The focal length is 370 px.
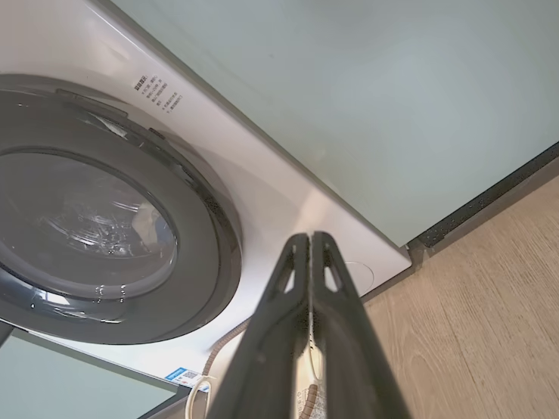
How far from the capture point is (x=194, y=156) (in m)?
0.466

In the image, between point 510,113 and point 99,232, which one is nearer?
point 510,113

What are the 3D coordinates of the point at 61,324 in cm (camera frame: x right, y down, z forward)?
(-36.4, 19.2, 64.8)

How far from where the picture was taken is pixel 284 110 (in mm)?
433

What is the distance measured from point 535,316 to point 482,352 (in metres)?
0.084

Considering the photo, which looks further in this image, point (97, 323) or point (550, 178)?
point (97, 323)

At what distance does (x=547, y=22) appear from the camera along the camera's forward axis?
1.233 feet

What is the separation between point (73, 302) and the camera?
64.1 cm

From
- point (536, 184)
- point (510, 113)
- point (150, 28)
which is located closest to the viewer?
point (150, 28)

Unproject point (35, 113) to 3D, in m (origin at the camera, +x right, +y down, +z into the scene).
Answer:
(-0.257, -0.101, 0.401)

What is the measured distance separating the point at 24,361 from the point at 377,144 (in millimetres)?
796

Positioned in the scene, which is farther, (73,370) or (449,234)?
(73,370)

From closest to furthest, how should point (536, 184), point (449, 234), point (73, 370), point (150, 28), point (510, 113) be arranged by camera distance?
point (150, 28) < point (510, 113) < point (536, 184) < point (449, 234) < point (73, 370)

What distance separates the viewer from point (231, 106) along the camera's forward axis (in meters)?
0.431

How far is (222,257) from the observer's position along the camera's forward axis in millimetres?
526

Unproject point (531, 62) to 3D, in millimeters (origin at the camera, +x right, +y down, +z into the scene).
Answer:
(299, -175, 403)

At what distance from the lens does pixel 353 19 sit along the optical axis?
14.65 inches

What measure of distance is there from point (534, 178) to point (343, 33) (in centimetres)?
37.4

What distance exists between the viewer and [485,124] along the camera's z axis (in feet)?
1.486

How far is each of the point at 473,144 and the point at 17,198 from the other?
633mm

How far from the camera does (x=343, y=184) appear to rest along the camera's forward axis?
0.504 meters

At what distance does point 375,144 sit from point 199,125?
0.721 feet

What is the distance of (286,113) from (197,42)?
122 mm
